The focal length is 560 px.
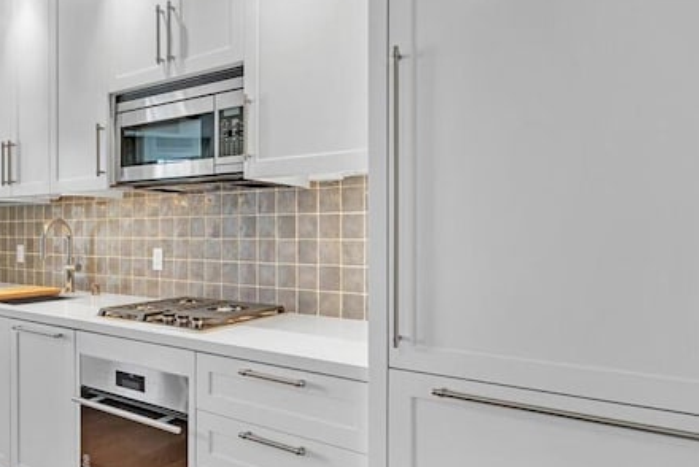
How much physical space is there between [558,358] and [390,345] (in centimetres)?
38

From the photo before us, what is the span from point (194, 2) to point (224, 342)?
1.25 meters

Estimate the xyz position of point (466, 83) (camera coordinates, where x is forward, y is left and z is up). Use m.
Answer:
(1.28, -0.26, 0.33)

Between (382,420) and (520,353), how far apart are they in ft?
1.26

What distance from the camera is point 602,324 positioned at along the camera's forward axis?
1.15 meters

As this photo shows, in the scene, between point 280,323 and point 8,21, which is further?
point 8,21

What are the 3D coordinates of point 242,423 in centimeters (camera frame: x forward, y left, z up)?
(165, 32, -56)

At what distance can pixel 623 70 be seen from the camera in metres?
1.13

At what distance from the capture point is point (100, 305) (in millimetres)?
2479

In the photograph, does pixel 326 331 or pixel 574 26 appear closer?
pixel 574 26

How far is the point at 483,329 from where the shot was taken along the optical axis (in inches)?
49.9

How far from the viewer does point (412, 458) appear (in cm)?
136

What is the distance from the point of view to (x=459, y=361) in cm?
129

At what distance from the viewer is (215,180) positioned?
2.10m

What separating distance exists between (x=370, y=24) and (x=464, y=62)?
27 cm

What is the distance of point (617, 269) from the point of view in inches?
44.6

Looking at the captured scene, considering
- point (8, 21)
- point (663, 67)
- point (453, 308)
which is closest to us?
point (663, 67)

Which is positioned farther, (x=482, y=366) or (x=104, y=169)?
(x=104, y=169)

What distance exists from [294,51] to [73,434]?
1645 mm

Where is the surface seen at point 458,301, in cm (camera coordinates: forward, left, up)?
(130, -24, -15)

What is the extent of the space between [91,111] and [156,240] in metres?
0.67

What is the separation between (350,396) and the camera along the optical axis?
57.7 inches

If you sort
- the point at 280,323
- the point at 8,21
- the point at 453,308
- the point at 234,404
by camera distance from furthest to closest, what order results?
the point at 8,21 → the point at 280,323 → the point at 234,404 → the point at 453,308
